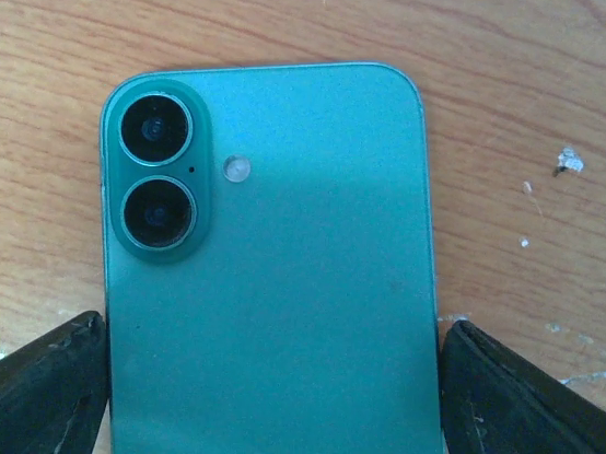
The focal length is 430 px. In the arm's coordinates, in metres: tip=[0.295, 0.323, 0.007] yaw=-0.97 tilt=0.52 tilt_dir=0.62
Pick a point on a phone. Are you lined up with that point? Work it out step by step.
Phone: at (270, 278)
Spot straight below the gripper: (278, 335)
Offset right in the picture ≈ -0.001 m
Offset up in the picture ≈ 0.014 m
Picture right, in the arm's axes = (cos(yaw), sin(yaw)) = (cos(-0.97), sin(-0.97)) = (0.565, -0.825)
Picture up, in the arm's axes = (-sin(yaw), cos(yaw)) = (0.825, 0.565)
Move = offset right × picture right + offset up × picture up = -0.001 × (0.565, -0.825) + 0.014 × (0.825, 0.565) = (0.011, 0.009) m
Target = tip + move = (0.295, 0.323) + (0.011, 0.009) = (0.306, 0.332) m
Length of the move = √(0.011² + 0.009²) = 0.014 m
Lined up (within 0.02 m)? 0.014 < 0.02, so yes
